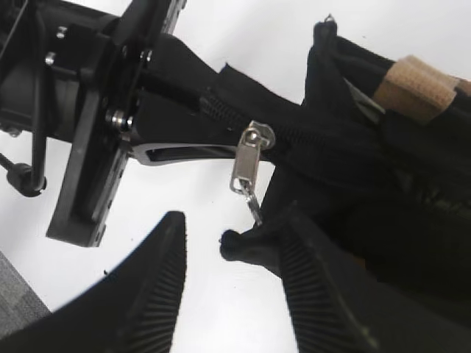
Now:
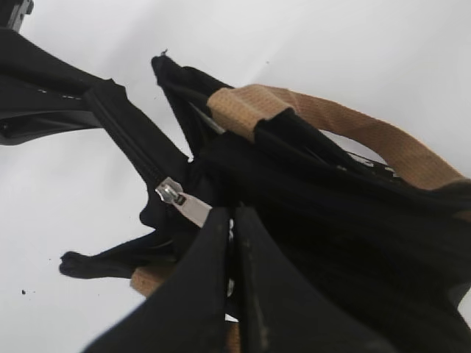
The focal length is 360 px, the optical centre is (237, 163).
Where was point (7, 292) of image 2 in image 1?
[91, 272]
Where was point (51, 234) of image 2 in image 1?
[136, 216]
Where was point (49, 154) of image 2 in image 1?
hidden
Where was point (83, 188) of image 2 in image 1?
[169, 170]
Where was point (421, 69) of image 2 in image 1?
out of view
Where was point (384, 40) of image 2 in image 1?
out of view
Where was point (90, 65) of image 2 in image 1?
hidden
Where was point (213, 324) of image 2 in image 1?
on the gripper
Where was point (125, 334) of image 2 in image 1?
on the gripper
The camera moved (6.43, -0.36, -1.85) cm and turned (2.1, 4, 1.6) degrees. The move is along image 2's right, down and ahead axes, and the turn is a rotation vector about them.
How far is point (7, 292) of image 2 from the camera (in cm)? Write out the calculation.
In image 1: (91, 272)
Lens distortion: small
Without the rotation = (91, 272) rotated by (-2.1, -4, -1.6) degrees = (62, 295)
Disparity in x = 62 - 7 = 55 px
Pixels from centre = 62 - 237 = -175 px
Depth = (focal length · move right - pixels from centre · move ahead) / disparity = (360 · 6.43 - (-175) · (-1.85)) / 55 = (2314.8 - 323.75) / 55 = 1991.05 / 55 = 36.2 cm
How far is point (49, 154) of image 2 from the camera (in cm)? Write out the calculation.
In image 1: hidden, so can't triangulate
Depth by eye ≈ 38.1 cm
